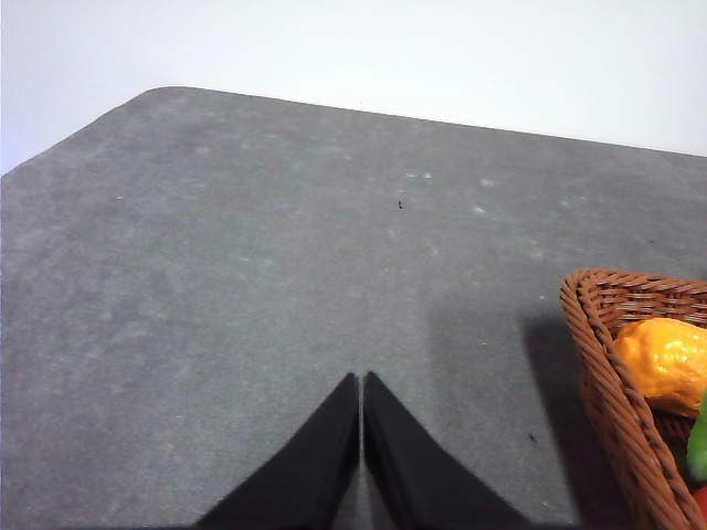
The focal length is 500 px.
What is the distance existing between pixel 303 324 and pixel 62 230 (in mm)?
203

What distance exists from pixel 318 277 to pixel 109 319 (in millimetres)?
137

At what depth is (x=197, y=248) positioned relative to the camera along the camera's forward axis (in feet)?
1.24

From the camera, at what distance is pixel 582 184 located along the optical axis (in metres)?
0.58

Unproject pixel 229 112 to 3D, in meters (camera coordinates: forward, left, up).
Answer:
(0.652, 0.179, 0.198)

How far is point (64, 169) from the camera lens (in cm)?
45.8

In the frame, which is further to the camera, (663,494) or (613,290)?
(613,290)

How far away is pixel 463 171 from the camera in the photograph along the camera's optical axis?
572mm

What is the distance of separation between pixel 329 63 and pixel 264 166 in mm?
242

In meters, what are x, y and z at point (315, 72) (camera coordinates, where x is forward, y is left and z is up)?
(0.691, 0.072, 0.264)

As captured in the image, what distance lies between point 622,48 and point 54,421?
730 mm

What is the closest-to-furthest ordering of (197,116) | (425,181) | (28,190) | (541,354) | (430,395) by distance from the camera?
(430,395)
(541,354)
(28,190)
(425,181)
(197,116)

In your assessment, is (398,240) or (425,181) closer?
(398,240)

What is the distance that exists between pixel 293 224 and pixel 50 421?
0.764ft

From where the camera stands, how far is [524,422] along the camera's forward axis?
27.7cm

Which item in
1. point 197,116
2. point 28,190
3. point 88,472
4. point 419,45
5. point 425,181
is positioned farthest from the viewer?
point 419,45

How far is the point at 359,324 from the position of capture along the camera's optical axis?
330mm

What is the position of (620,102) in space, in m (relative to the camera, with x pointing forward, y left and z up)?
(0.696, -0.348, 0.224)

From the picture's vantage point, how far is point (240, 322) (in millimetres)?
316

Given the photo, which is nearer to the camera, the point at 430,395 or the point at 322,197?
the point at 430,395

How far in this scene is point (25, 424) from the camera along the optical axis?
0.24 m

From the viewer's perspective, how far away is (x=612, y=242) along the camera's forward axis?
469 millimetres
